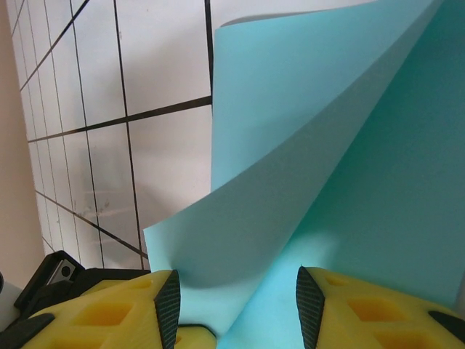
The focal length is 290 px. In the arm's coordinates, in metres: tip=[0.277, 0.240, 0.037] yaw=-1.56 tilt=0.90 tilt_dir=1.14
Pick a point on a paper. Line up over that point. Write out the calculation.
Paper: at (296, 94)
Spot straight below the gripper: (250, 278)
Gap right in the picture ≈ 0.005 m
Gap up in the picture ≈ 0.061 m
Picture right, in the arm's axes = (cos(yaw), sin(yaw)) = (cos(-1.56), sin(-1.56)) = (0.011, -1.000)
Picture up, in the arm's axes = (-sin(yaw), cos(yaw)) = (1.000, 0.011)
Move = gap right × picture right + gap up × picture up = 0.005 × (0.011, -1.000) + 0.061 × (1.000, 0.011) = (0.061, -0.004) m
Target = tip + move = (0.277, 0.240) + (0.061, -0.004) = (0.338, 0.236) m
Length of the move = √(0.061² + (-0.004)²) = 0.061 m
Already lined up (within 0.02 m)? 0.061 ≥ 0.02, so no
